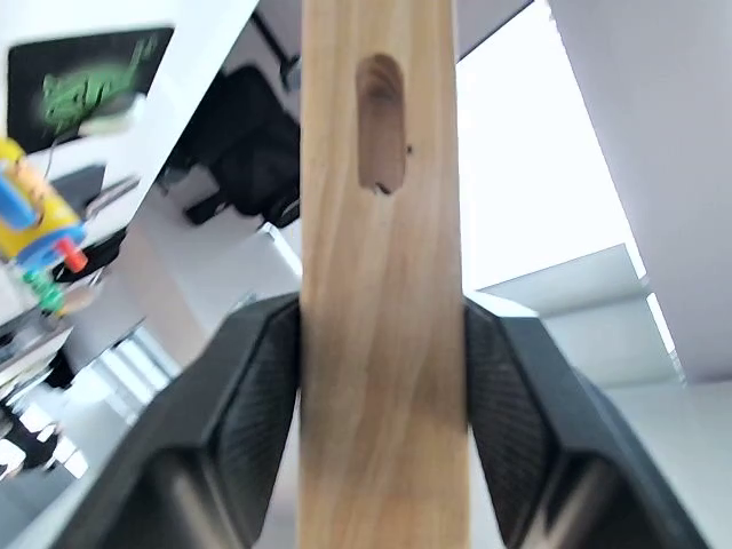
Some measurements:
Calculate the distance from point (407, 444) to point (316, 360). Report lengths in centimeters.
2.9
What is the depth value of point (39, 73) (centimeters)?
45.7
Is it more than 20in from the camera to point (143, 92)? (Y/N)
Y.
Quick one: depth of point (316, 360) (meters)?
0.082
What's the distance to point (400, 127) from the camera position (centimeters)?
8.2
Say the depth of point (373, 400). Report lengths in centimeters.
8.1
